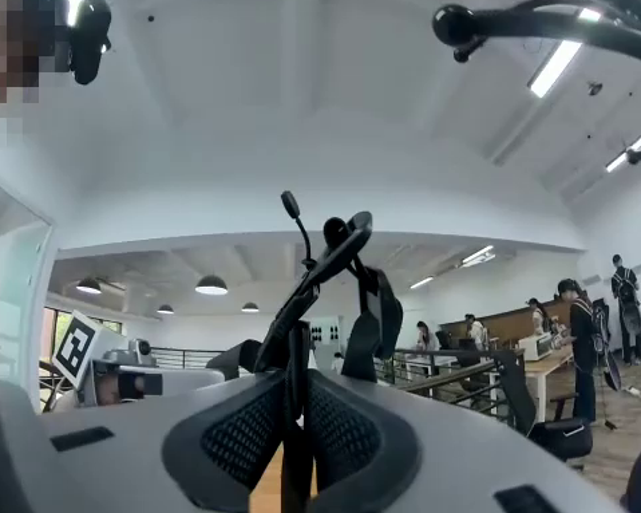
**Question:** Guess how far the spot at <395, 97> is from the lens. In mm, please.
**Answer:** 1942 mm

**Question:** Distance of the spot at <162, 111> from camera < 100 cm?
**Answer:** no

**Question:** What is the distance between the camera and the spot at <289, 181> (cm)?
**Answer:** 172.2 cm

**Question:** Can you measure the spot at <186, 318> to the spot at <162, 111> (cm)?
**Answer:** 556.5 cm

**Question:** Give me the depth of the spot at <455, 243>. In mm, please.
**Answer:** 1866 mm

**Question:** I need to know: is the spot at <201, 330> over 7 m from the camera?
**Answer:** no

